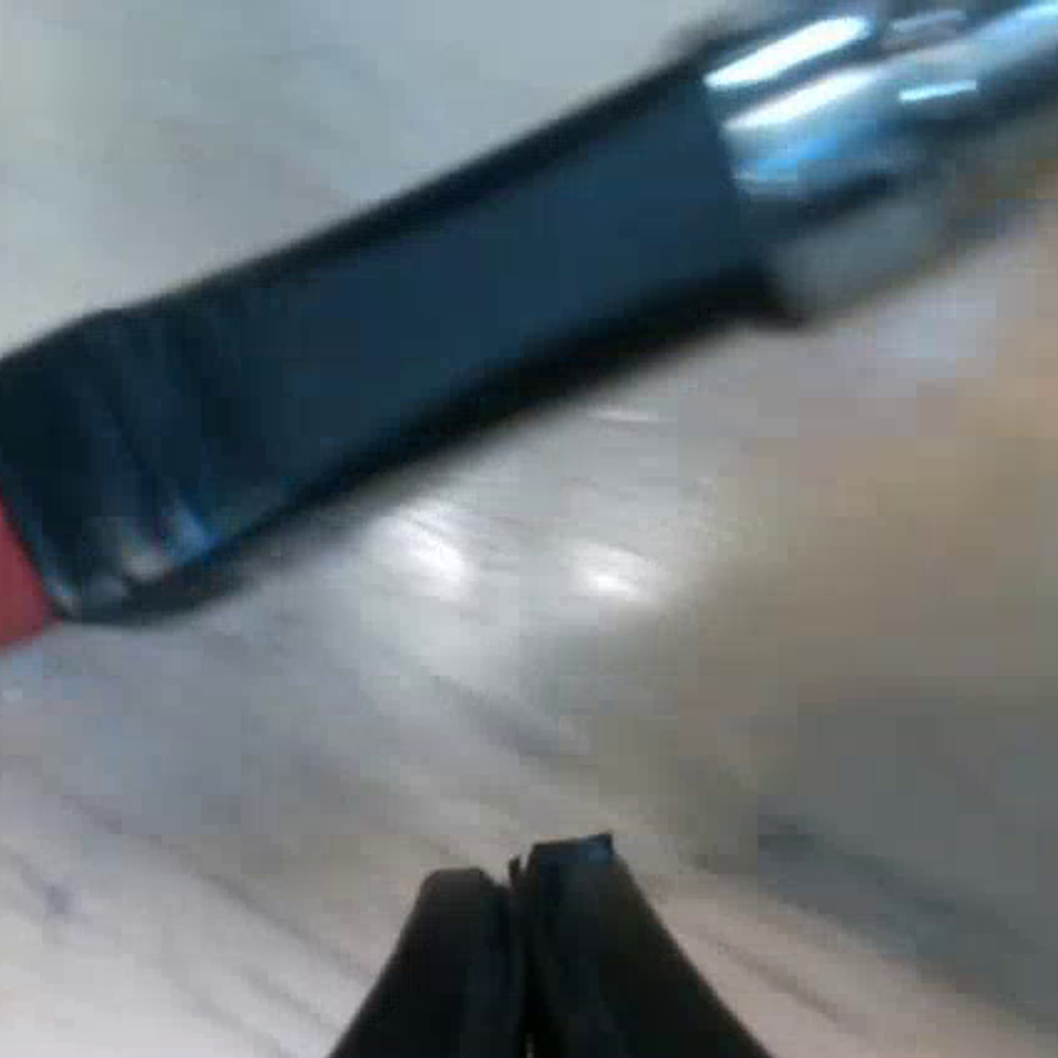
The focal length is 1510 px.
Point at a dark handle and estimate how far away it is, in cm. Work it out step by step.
Position in the image: (167, 423)
Endpoints: (325, 234), (424, 440)
Size in the image = √((424 - 325)² + (440 - 234)²) = 229 px
Actual size ≈ 1.9 cm
Depth = focal length · actual size / size in the image = 1510 · 1.9 / 229 = 12.5 cm
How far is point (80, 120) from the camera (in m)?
0.15
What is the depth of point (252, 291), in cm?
12.5
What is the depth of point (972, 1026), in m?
0.15
